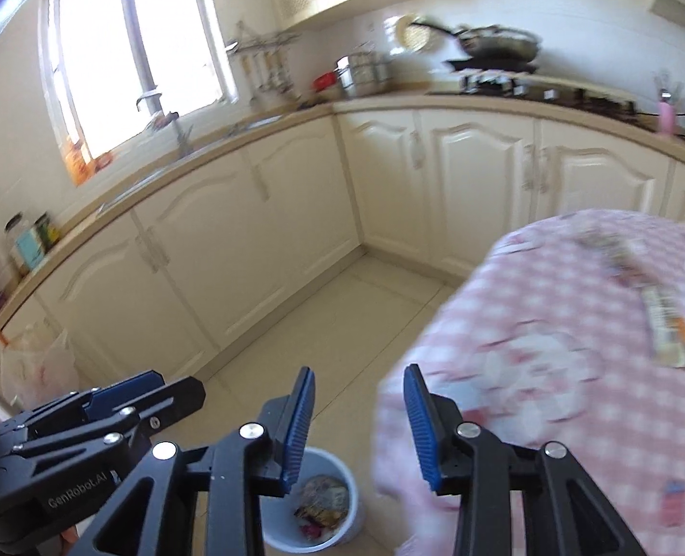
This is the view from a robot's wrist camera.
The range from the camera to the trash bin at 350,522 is 421 millimetres.
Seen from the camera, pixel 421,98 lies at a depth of 818 millimetres.
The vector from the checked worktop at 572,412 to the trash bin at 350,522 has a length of 504 millimetres.
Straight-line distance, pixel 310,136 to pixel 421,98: 470 millimetres.
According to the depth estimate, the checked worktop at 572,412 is 119 millimetres from the camera.
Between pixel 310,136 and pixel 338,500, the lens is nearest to pixel 338,500.
